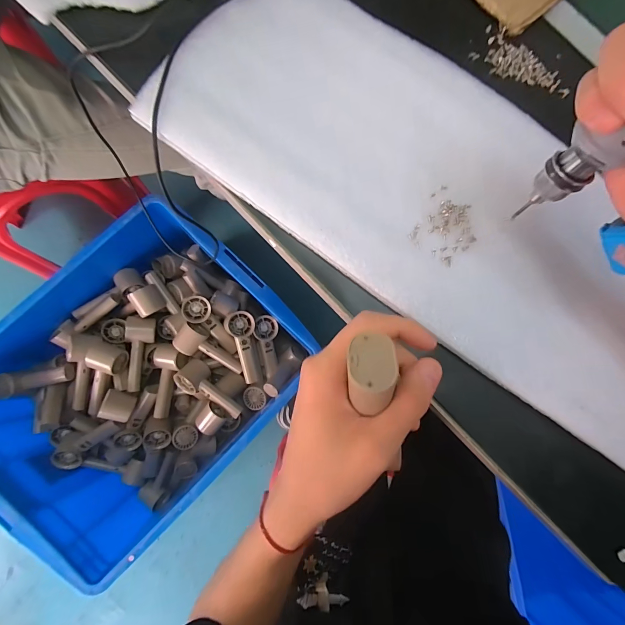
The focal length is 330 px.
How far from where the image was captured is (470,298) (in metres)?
0.24

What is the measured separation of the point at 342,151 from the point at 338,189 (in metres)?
0.03

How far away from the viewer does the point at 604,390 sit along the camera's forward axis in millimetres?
238

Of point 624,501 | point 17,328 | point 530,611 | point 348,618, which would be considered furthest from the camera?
point 530,611

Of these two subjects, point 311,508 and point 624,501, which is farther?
point 624,501

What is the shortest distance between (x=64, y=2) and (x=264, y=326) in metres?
0.56

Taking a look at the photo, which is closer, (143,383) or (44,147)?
(44,147)

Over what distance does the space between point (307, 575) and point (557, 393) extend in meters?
0.32

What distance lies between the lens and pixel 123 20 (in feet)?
0.85

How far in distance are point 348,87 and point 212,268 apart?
22.80 inches

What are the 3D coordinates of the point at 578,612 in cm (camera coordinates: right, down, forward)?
(67.2, 75.8, 82.2)

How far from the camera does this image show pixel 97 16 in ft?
0.84

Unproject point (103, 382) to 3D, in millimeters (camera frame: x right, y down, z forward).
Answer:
(-430, 143, 669)

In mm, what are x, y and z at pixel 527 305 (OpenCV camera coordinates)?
(159, -5, 241)

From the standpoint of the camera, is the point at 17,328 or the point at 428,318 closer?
the point at 428,318

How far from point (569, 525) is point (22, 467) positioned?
0.85 metres

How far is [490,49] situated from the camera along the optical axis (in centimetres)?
27.9

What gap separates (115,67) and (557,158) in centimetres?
32.2

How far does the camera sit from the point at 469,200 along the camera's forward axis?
25.3cm

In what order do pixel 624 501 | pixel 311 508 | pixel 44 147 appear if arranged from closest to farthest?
pixel 311 508
pixel 624 501
pixel 44 147

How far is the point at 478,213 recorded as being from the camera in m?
0.25

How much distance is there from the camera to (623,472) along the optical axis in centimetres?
23.4

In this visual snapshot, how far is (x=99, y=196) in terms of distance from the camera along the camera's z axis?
0.69 metres
